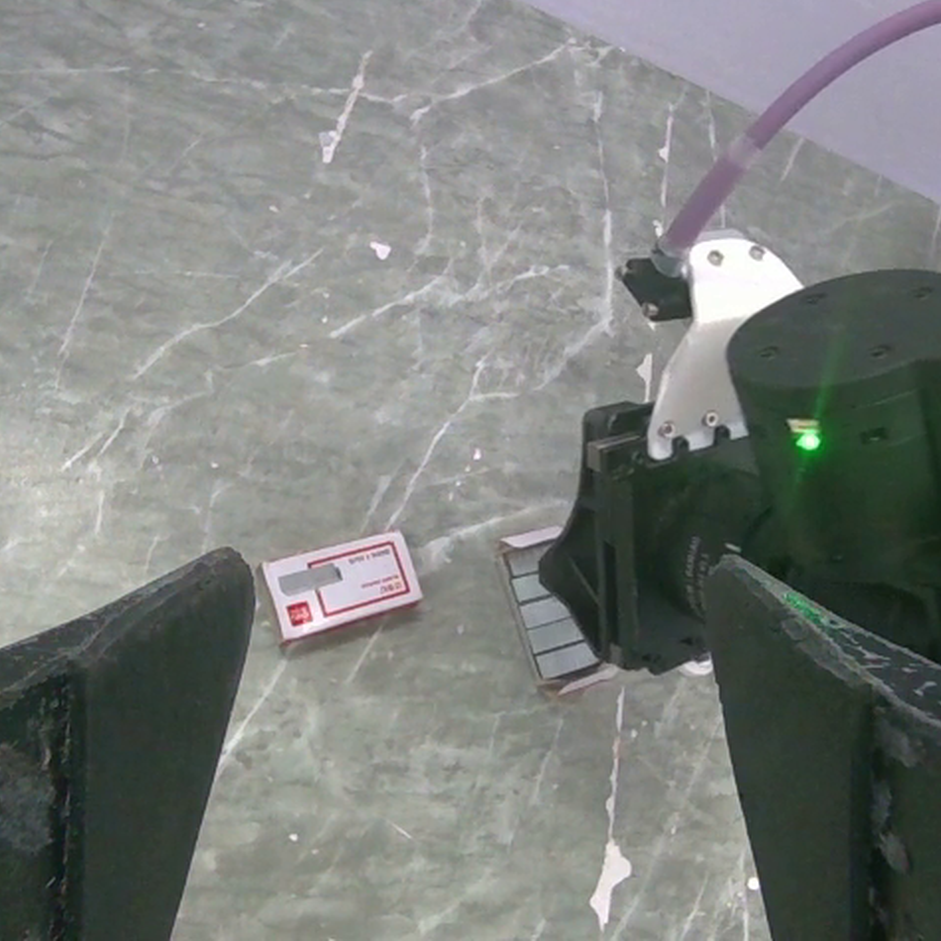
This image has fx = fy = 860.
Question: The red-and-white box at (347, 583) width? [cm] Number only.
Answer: 3.5

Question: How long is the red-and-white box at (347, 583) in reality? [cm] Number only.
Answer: 6.7

